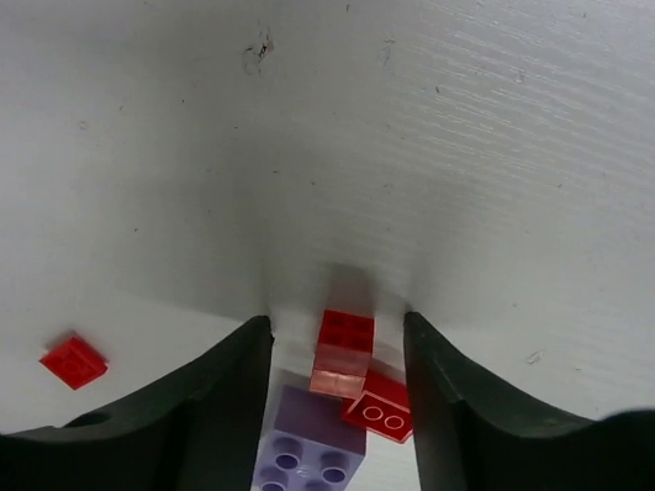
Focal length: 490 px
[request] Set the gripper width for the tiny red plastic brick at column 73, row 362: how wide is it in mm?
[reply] 16
